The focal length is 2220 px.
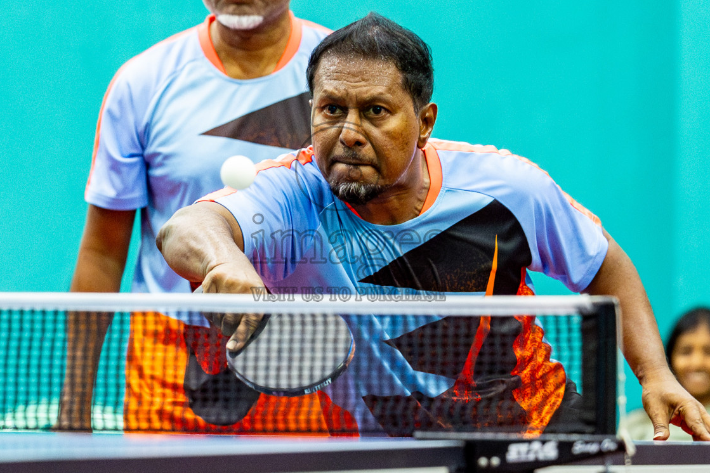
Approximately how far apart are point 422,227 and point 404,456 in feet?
6.27

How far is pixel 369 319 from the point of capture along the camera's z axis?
166 inches

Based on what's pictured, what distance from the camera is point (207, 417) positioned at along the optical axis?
12.4 ft

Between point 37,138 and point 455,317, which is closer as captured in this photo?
point 455,317

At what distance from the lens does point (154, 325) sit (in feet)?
15.3

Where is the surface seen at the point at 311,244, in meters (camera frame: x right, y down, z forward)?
(-0.09, 0.02, 4.79)

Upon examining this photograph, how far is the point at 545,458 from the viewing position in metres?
3.01

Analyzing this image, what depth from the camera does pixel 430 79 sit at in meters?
5.03

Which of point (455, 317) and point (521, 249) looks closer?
point (455, 317)

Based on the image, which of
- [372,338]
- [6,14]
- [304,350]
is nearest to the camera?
[304,350]

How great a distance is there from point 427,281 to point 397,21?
5986 mm

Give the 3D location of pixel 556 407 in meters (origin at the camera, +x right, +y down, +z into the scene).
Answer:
(0.38, 0.32, 4.15)

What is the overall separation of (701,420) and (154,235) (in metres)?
2.40

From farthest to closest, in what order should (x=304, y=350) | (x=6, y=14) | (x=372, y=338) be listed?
(x=6, y=14) → (x=372, y=338) → (x=304, y=350)

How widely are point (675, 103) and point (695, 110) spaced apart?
0.17m

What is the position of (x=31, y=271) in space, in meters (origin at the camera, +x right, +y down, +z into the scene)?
(-1.47, 0.16, 10.10)

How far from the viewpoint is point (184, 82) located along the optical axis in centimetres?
624

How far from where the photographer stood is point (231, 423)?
3.64 metres

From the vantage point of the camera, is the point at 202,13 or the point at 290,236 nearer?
the point at 290,236

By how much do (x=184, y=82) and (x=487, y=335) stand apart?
2.45 m

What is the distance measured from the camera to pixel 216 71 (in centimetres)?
628

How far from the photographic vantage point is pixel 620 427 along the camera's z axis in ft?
10.3

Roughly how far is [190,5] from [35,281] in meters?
1.45
